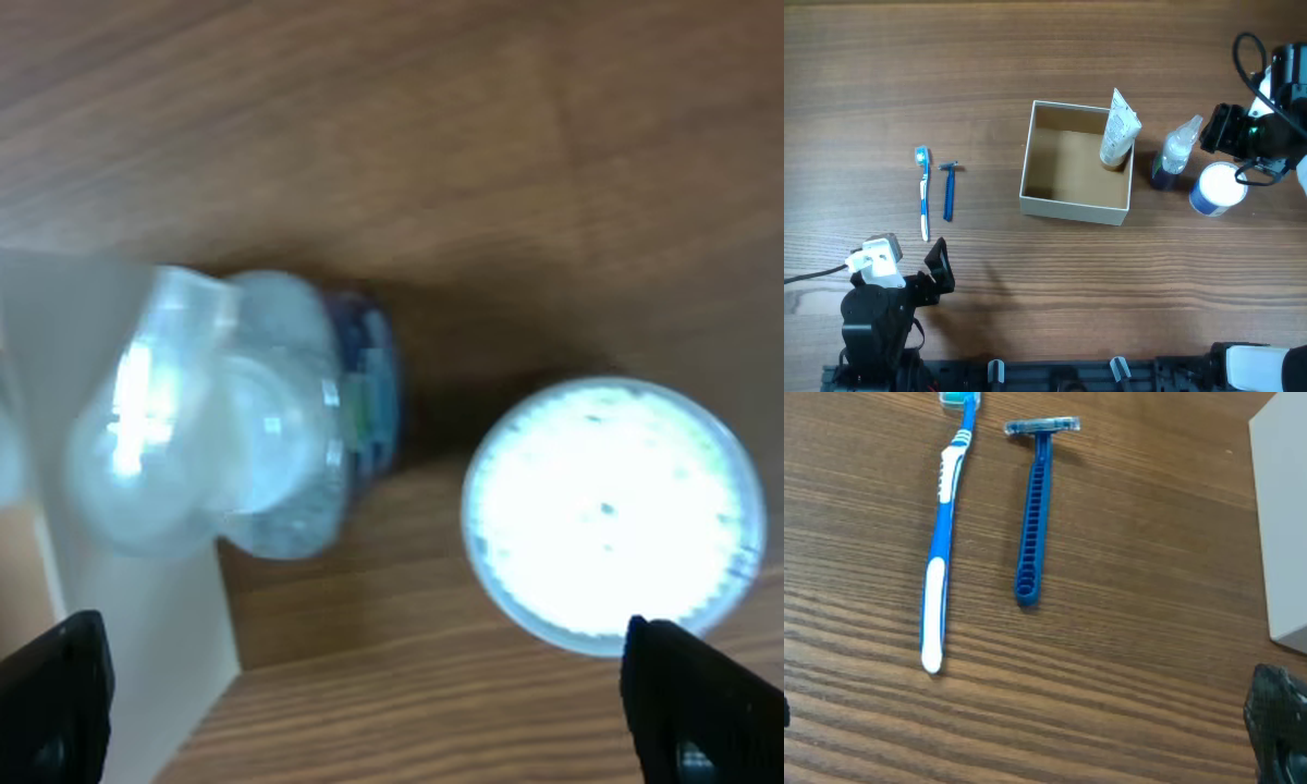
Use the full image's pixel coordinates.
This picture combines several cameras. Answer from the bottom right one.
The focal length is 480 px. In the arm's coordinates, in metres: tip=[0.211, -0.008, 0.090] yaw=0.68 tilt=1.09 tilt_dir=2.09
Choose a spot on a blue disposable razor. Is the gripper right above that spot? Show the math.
Blue disposable razor: pixel (1033, 509)
Going straight down, the gripper lands at: (932, 764)
Error right in the picture ≈ 0.038 m
Error up in the picture ≈ 0.121 m
Picture right, in the arm's axes = (cos(yaw), sin(yaw)) = (cos(0.68), sin(0.68)) = (0.778, 0.629)
Picture up, in the arm's axes = (-sin(yaw), cos(yaw)) = (-0.629, 0.778)
Move = error right * picture right + error up * picture up = 0.038 * (0.778, 0.629) + 0.121 * (-0.629, 0.778) = (-0.047, 0.118) m
Goal = tip + move = (0.211, -0.008) + (-0.047, 0.118) = (0.164, 0.110) m
Distance to move = sqrt((-0.047)^2 + 0.118^2) = 0.127 m
Lined up (within 0.02 m)? 0.127 >= 0.02, so no
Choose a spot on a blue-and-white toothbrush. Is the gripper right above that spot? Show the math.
Blue-and-white toothbrush: pixel (939, 532)
Going straight down, the gripper lands at: (932, 764)
Error right in the picture ≈ -0.009 m
Error up in the picture ≈ 0.096 m
Picture right, in the arm's axes = (cos(yaw), sin(yaw)) = (cos(0.68), sin(0.68)) = (0.778, 0.629)
Picture up, in the arm's axes = (-sin(yaw), cos(yaw)) = (-0.629, 0.778)
Move = error right * picture right + error up * picture up = -0.009 * (0.778, 0.629) + 0.096 * (-0.629, 0.778) = (-0.067, 0.069) m
Goal = tip + move = (0.211, -0.008) + (-0.067, 0.069) = (0.144, 0.061) m
Distance to move = sqrt((-0.067)^2 + 0.069^2) = 0.096 m
Lined up (within 0.02 m)? 0.096 >= 0.02, so no
